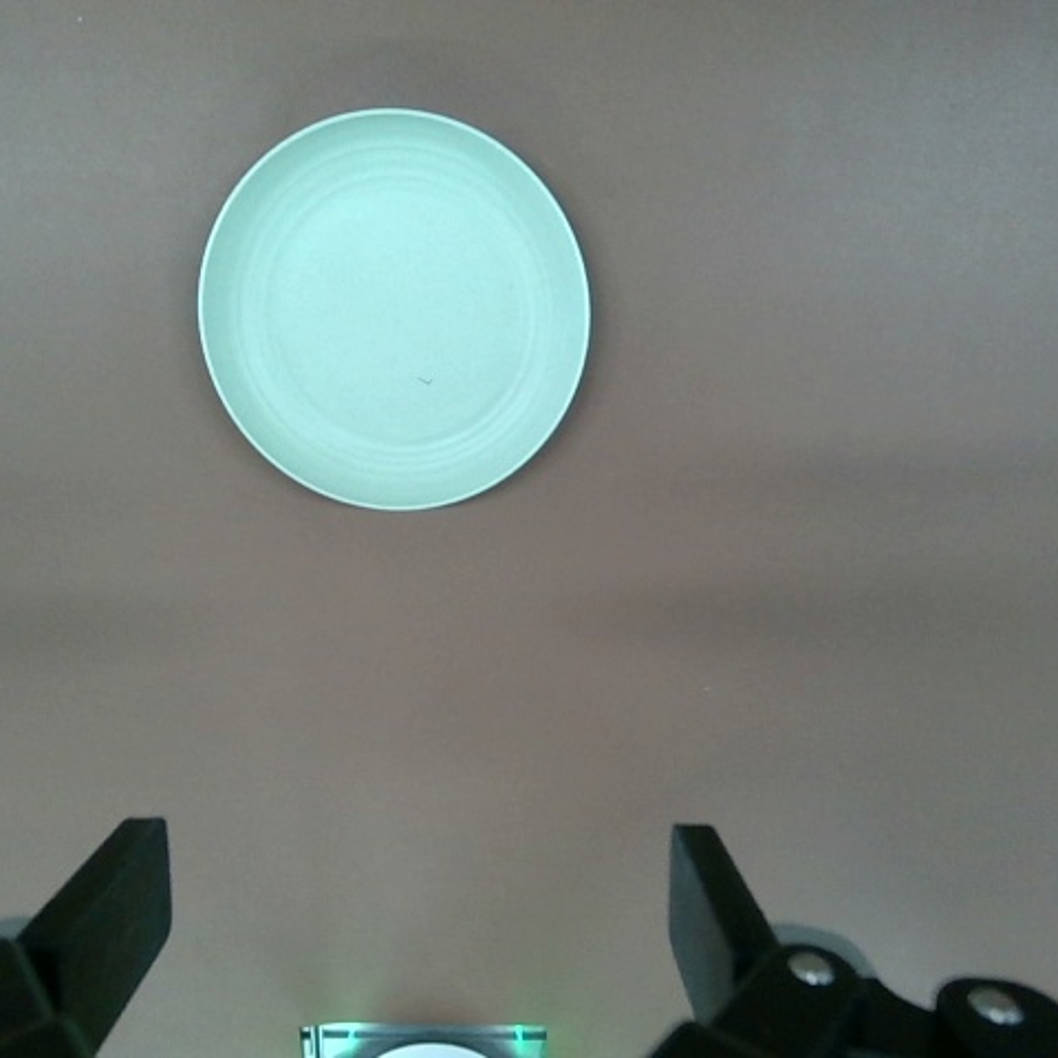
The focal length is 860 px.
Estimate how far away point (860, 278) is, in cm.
51.1
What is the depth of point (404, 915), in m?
0.640
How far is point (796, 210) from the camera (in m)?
0.500
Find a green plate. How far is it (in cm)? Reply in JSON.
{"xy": [393, 309], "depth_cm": 50.8}
